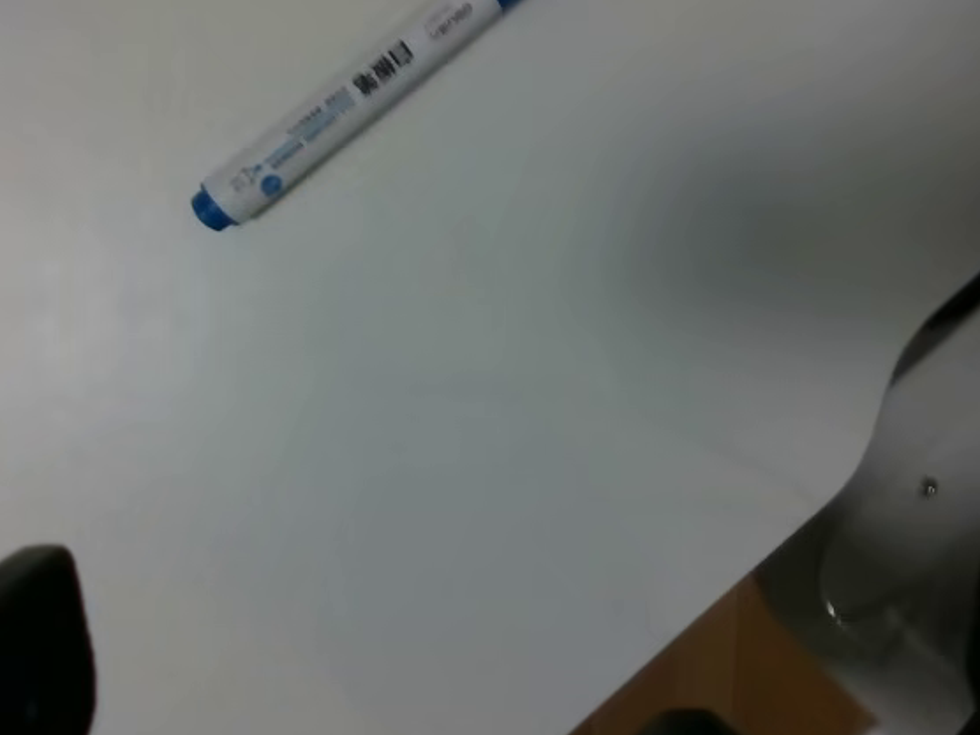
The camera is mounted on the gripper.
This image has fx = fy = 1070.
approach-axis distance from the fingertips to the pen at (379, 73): 8 in
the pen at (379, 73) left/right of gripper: left
